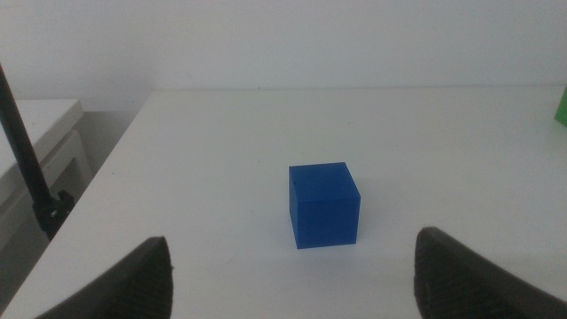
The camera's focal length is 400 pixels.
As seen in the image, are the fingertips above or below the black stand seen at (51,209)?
below

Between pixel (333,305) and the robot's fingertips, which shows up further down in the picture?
pixel (333,305)

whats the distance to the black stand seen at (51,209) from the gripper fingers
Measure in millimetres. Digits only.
442

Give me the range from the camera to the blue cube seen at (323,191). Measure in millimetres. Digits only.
317

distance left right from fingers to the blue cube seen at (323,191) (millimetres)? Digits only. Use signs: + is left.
-28

